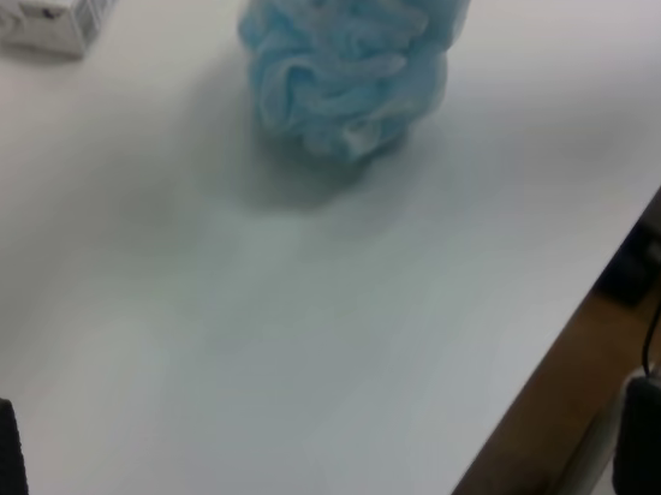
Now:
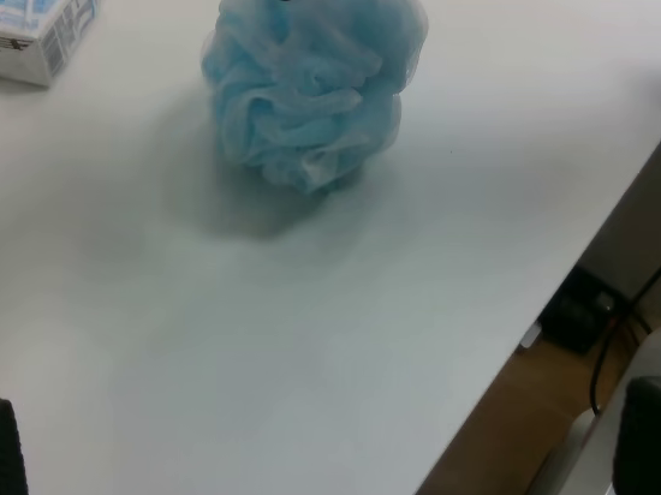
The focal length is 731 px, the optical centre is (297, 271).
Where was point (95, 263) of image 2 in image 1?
[135, 240]
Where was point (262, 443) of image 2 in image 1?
[308, 424]
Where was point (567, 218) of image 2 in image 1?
[626, 180]
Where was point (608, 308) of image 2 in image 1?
[660, 257]
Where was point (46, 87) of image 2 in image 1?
[79, 56]
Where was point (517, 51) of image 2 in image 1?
out of view
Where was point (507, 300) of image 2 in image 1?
[562, 271]
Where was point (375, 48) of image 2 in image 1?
[420, 7]
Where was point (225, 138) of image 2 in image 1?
[263, 107]
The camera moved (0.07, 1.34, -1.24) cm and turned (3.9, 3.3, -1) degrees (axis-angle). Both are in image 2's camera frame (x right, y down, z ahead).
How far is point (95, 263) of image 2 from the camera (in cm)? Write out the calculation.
Match in image 1: (135, 240)
Lens distortion: small
With the camera's turn undone = (135, 240) rotated by (-3.9, -3.3, 1) degrees = (90, 286)
Shift in y = 286 - 263 = 23 px
Pixels from centre = 286 - 271 = 15 px
Depth = (focal length × move down - pixels from centre × move ahead) / shift = (731 × 1.34 - 15 × (-1.24)) / 23 = (979.54 - (-18.6)) / 23 = 998.14 / 23 = 43.4 cm
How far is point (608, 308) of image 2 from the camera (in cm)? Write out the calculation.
Match in image 1: (660, 257)
Lens distortion: small
With the camera's turn undone = (660, 257) rotated by (-3.9, -3.3, 1) degrees = (609, 312)
Shift in y = 312 - 308 = 4 px, too small to triangulate
Estimated depth ≈ 127.6 cm
